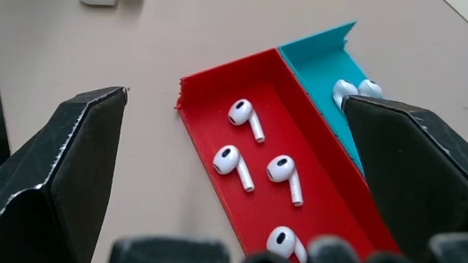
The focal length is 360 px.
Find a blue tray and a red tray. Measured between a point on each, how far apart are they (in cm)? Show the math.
Blue tray: at (318, 58), depth ≈ 26.5 cm
Red tray: at (338, 207), depth ≈ 20.2 cm
Difference across the image ≈ 8.9 cm
Depth difference = 26.5 - 20.2 = 6.3 cm
Total distance = √(difference across the image² + depth difference²) = √(8.9² + 6.3²) = 10.9 cm
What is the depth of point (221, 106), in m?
0.234
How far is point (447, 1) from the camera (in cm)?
32.0
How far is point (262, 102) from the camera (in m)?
0.238
